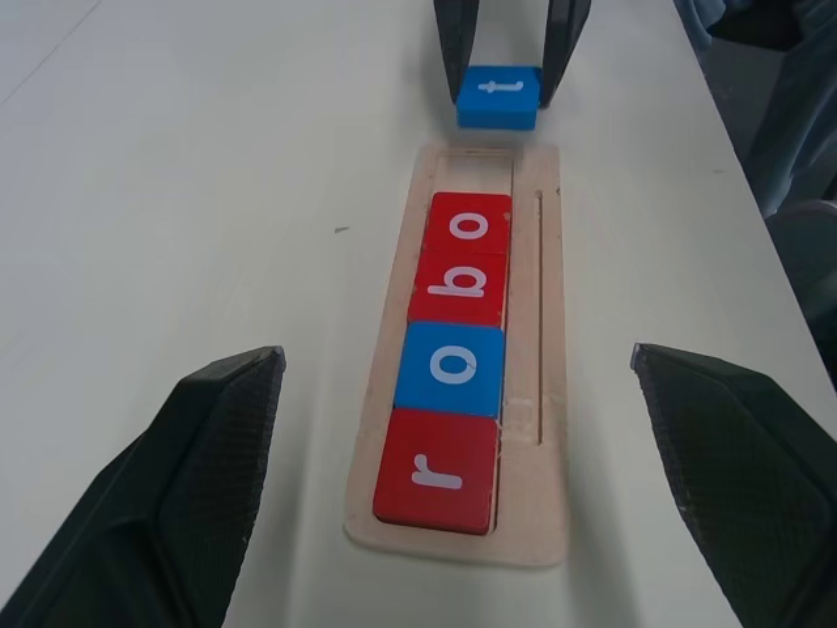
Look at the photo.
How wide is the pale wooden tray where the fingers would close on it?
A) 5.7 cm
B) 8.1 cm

A) 5.7 cm

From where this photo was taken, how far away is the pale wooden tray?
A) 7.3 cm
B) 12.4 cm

B) 12.4 cm

